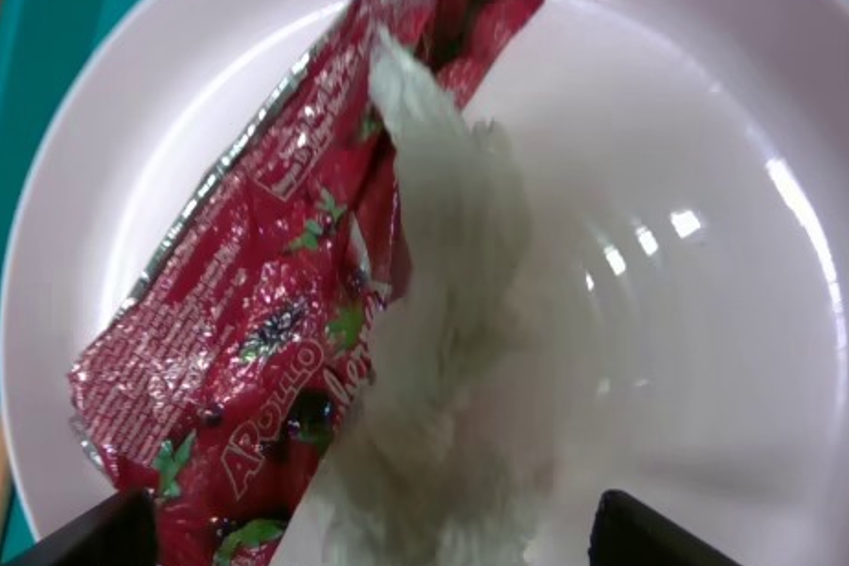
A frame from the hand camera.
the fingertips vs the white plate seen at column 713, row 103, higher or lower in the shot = lower
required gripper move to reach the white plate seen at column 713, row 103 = right 61 mm; up 59 mm; forward 40 mm
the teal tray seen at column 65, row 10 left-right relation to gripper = left
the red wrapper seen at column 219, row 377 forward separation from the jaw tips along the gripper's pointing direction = 25 mm
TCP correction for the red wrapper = left 29 mm; up 11 mm
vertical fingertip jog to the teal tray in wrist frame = up 76 mm
